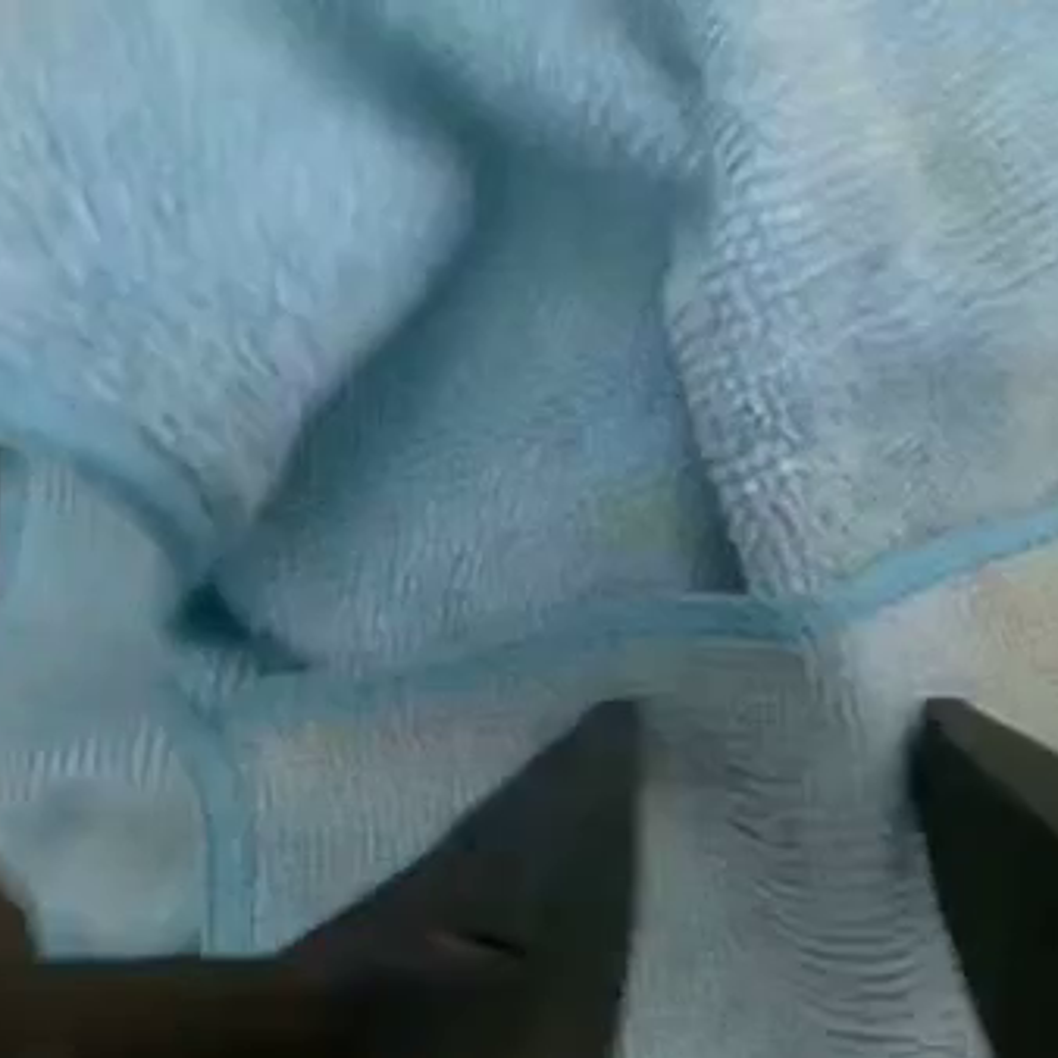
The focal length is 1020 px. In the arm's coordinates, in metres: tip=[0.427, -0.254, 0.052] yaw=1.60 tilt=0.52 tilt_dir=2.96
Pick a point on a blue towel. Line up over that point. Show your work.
Blue towel: at (768, 737)
Spot straight below the gripper: (780, 745)
Error right in the image: about -0.002 m
Error up in the image: about 0.001 m
Image right, in the arm's axes = (cos(yaw), sin(yaw)) = (cos(1.60), sin(1.60)) = (-0.029, 1.000)
Image up, in the arm's axes = (-sin(yaw), cos(yaw)) = (-1.000, -0.029)
Move = error right * image right + error up * image up = -0.002 * (-0.029, 1.000) + 0.001 * (-1.000, -0.029) = (-0.001, -0.002) m
New position = tip + move = (0.427, -0.254) + (-0.001, -0.002) = (0.426, -0.256) m
Length of the move = sqrt((-0.001)^2 + (-0.002)^2) = 0.002 m
Lined up to begin with (within 0.02 m)? 0.002 < 0.02, so yes
